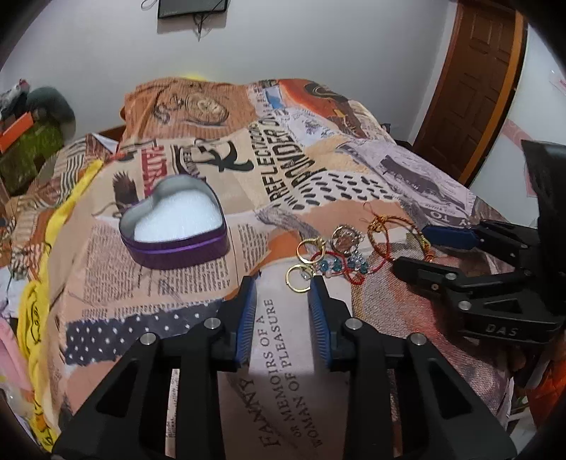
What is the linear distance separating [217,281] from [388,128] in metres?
1.76

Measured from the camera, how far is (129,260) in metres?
0.16

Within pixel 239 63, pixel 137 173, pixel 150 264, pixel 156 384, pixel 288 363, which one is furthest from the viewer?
pixel 239 63

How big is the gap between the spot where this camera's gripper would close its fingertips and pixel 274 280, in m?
0.008

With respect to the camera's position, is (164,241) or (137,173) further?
(137,173)

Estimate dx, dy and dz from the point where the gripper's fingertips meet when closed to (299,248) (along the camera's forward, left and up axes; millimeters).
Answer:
(24, -12, 21)

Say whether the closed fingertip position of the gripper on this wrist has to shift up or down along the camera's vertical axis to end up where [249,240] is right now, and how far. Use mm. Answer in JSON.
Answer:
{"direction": "up", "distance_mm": 24}

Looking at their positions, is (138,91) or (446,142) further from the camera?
(446,142)

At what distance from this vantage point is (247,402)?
0.08 metres

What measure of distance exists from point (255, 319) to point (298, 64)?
1.55m

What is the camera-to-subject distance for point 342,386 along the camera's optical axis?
3.13 inches

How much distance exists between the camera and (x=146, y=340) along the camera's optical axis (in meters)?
0.06

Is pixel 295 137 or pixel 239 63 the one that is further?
pixel 239 63

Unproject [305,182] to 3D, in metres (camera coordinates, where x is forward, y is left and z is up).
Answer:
(0.220, -0.022, 0.047)

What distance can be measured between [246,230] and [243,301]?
0.12 m

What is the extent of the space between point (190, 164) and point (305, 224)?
0.18 meters

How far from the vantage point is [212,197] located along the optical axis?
198 mm

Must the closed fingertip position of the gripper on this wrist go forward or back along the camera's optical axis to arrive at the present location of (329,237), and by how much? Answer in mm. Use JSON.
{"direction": "forward", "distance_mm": 34}

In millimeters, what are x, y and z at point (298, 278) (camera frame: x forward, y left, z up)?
(138, -10, -32)

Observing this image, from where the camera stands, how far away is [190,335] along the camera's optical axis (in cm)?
7.0

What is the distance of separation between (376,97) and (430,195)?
168.4 centimetres

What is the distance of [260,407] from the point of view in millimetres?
75

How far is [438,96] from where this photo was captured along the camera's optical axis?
53.22 inches

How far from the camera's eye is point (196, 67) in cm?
97.6

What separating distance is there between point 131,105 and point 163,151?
1.060 ft

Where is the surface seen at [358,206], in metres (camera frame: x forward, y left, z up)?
(0.195, -0.070, 0.020)

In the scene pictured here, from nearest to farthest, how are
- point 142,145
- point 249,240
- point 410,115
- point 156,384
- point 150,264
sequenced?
point 156,384, point 150,264, point 249,240, point 142,145, point 410,115
